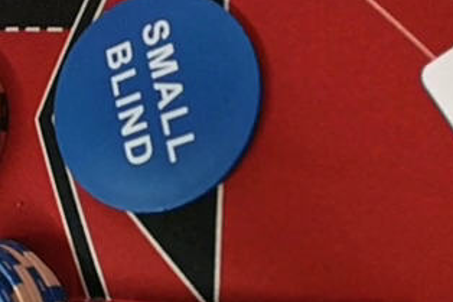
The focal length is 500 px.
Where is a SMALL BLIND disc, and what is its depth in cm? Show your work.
Position in the image: (156, 100)
Edge pixels: (86, 189), (229, 15)
Apparent size = sqrt((229 - 86)^2 + (189 - 15)^2) = 225 px
Actual size ≈ 4.8 cm
Depth = focal length * actual size / apparent size = 500 * 4.8 / 225 = 10.7 cm
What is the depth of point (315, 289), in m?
0.095
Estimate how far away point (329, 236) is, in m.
0.094
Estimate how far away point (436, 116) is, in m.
0.088
